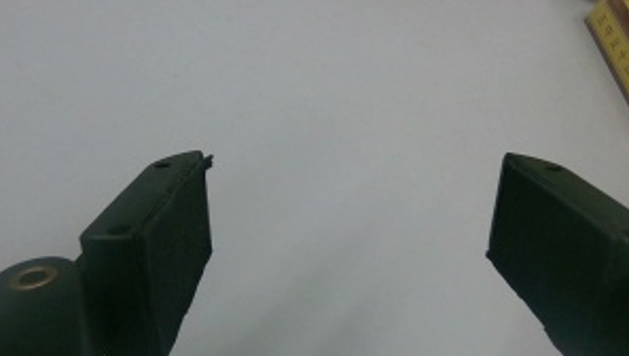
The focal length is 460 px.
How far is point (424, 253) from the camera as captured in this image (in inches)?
7.96

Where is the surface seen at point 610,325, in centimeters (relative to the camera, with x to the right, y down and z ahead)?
(5.0, 2.5, 7.5)

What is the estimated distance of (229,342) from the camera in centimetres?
16.4

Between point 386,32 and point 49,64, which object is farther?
point 386,32

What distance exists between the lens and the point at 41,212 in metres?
0.177

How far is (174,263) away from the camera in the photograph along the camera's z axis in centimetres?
8.6

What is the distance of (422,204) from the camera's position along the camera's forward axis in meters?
0.217

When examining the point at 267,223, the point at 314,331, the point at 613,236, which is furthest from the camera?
the point at 267,223

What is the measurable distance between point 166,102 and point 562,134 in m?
0.219

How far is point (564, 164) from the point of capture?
0.253 meters

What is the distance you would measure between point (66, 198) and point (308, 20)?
0.165 meters

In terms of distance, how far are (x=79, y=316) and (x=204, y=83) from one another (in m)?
0.181

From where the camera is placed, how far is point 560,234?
84mm

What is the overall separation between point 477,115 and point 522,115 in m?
0.030

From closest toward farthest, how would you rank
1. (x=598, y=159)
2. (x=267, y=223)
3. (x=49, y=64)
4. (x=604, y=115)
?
(x=267, y=223)
(x=49, y=64)
(x=598, y=159)
(x=604, y=115)

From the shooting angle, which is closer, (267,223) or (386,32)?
(267,223)

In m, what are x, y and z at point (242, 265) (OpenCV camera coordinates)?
(-0.028, 0.035, 0.182)

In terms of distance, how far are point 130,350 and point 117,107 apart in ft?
0.519

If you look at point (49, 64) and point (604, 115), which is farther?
point (604, 115)

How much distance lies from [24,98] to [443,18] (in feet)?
0.800

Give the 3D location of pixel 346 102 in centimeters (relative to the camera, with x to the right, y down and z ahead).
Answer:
(1.7, -3.9, 24.4)

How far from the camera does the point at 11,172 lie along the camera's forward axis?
18.4 cm

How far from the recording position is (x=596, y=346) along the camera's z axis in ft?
0.253
